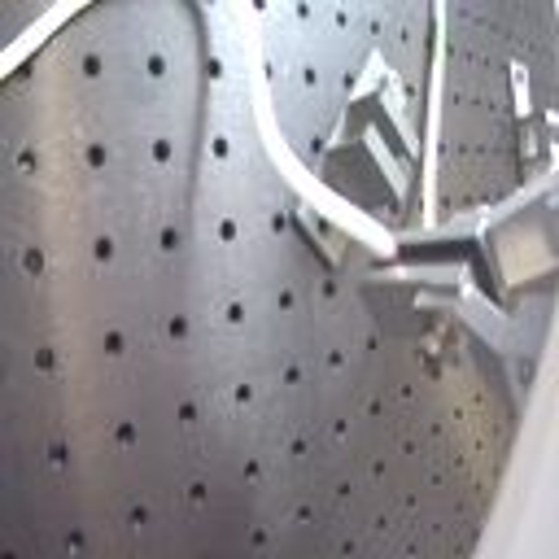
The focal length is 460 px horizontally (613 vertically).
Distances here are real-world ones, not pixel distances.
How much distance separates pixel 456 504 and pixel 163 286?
0.743 feet

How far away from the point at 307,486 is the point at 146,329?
0.09 metres

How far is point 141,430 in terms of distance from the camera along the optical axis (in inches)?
6.15

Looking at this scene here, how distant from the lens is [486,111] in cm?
30.0

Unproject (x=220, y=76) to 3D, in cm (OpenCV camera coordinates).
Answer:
(-2.5, -6.2, 17.6)

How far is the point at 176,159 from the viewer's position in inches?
6.49

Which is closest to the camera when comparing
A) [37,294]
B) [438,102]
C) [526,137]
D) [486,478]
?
[37,294]

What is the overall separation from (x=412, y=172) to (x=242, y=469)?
0.15 metres

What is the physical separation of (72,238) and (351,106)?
133 millimetres

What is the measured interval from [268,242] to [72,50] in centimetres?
9.6

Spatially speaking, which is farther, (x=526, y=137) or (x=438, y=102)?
(x=526, y=137)

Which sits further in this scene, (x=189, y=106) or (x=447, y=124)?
(x=447, y=124)

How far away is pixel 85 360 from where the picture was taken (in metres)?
0.14

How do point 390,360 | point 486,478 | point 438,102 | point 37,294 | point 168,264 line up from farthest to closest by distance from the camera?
1. point 486,478
2. point 438,102
3. point 390,360
4. point 168,264
5. point 37,294

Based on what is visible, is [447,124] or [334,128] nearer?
[334,128]

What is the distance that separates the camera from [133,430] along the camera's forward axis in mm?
155

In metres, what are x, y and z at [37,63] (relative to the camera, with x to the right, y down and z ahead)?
(-0.083, -0.056, 0.133)

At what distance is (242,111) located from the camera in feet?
0.59

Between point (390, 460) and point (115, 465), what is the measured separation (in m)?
0.15

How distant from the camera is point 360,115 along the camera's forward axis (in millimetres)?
209

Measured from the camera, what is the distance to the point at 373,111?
0.652 feet

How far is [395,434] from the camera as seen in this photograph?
0.774 feet

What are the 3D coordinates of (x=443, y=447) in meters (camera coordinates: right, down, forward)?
(0.098, 0.076, 0.264)
